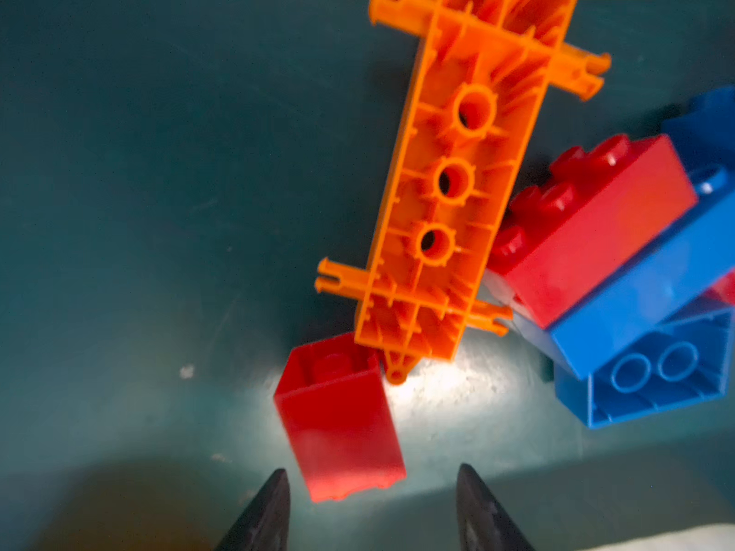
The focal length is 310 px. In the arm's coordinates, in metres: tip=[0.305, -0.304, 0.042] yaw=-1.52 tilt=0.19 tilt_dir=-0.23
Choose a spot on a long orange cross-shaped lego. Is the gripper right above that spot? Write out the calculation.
Long orange cross-shaped lego: pixel (494, 52)
Going straight down, the gripper lands at: (367, 470)
Offset right in the image ≈ 0.033 m
Offset up in the image ≈ 0.108 m
Image right, in the arm's axes = (cos(yaw), sin(yaw)) = (cos(-1.52), sin(-1.52)) = (0.051, -0.999)
Image up, in the arm's axes = (-sin(yaw), cos(yaw)) = (0.999, 0.051)
Move = offset right × image right + offset up × image up = 0.033 × (0.051, -0.999) + 0.108 × (0.999, 0.051) = (0.110, -0.027) m
Target = tip + move = (0.305, -0.304) + (0.110, -0.027) = (0.415, -0.331) m
Distance to move = √(0.110² + (-0.027)²) = 0.113 m
Lined up (within 0.02 m)? 0.113 ≥ 0.02, so no
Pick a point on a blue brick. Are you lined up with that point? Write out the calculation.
Blue brick: pixel (672, 372)
Going straight down, the gripper lands at: (367, 470)
Offset right in the image ≈ 0.107 m
Offset up in the image ≈ 0.022 m
Image right, in the arm's axes = (cos(yaw), sin(yaw)) = (cos(-1.52), sin(-1.52)) = (0.051, -0.999)
Image up, in the arm's axes = (-sin(yaw), cos(yaw)) = (0.999, 0.051)
Move = offset right × image right + offset up × image up = 0.107 × (0.051, -0.999) + 0.022 × (0.999, 0.051) = (0.027, -0.106) m
Target = tip + move = (0.305, -0.304) + (0.027, -0.106) = (0.332, -0.410) m
Distance to move = √(0.027² + (-0.106)²) = 0.109 m
Lined up (within 0.02 m)? 0.109 ≥ 0.02, so no
